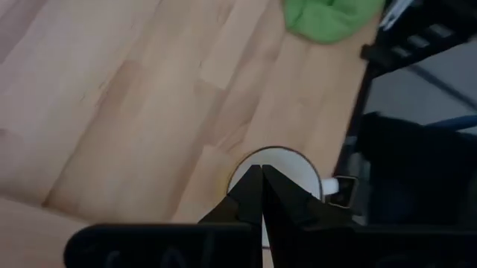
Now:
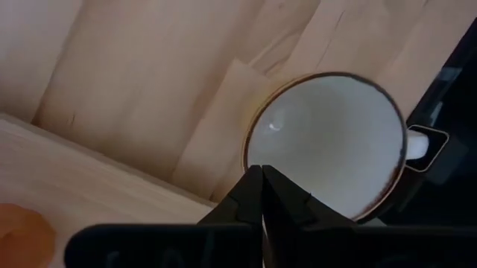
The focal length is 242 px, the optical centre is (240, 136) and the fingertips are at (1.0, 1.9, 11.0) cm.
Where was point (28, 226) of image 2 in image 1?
out of view
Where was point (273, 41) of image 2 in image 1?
[231, 130]
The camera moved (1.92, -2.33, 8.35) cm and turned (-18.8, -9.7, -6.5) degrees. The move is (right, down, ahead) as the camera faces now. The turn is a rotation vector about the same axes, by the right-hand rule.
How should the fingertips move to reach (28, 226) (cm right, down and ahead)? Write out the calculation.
Match in image 1: out of view, so can't triangulate
Estimated depth: about 18.0 cm
Right of the camera: about -15.9 cm
Down from the camera: about 6.8 cm
Offset = (right, down, depth) - fingertips = (-15.9, 6.8, 18.0) - (1.0, 1.9, 11.0) = (-16.9, 4.9, 7.0) cm
Between the fingers? no
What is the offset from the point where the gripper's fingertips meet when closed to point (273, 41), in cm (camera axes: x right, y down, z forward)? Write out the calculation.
Match in image 1: (231, 130)
Lens distortion: small
With the camera's turn undone = (231, 130) rotated by (18.8, 9.7, 6.5) degrees = (279, 48)
Parallax in y = 48 - 41 = 7 px, too small to triangulate
Estimated depth: about 23.7 cm
Right of the camera = (x - centre x) * depth / focal length = (273 - 240) * 23.7 / 242 = 3.2 cm
Down from the camera = (y - centre y) * depth / focal length = (41 - 136) * 23.7 / 242 = -9.3 cm
Offset = (right, down, depth) - fingertips = (3.2, -9.3, 23.7) - (1.0, 1.9, 11.0) = (2.2, -11.2, 12.7) cm
Between the fingers? no
